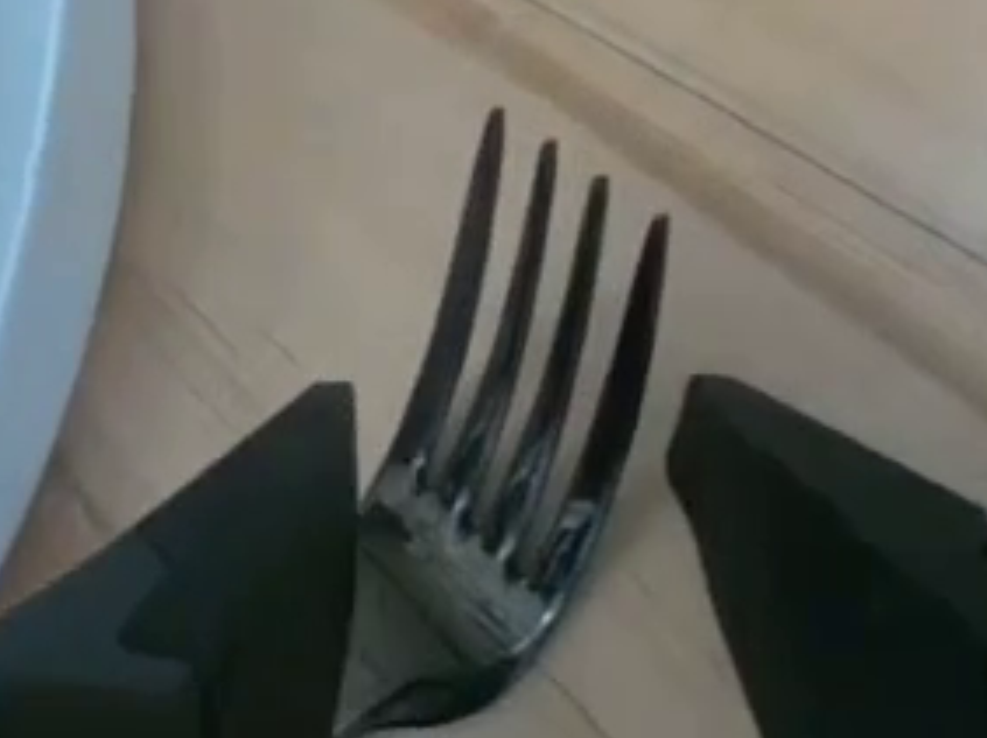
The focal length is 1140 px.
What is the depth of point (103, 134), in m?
0.135
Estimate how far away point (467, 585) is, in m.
0.112
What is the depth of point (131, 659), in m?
0.057
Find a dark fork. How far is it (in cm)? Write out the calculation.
Location: (474, 557)
Edges: (403, 423), (613, 492)
Apparent size = √((613 − 403)² + (492 − 423)²) = 221 px
Actual size ≈ 2.3 cm
Distance = focal length × actual size ÷ apparent size = 1140 × 2.3 ÷ 221 = 11.9 cm
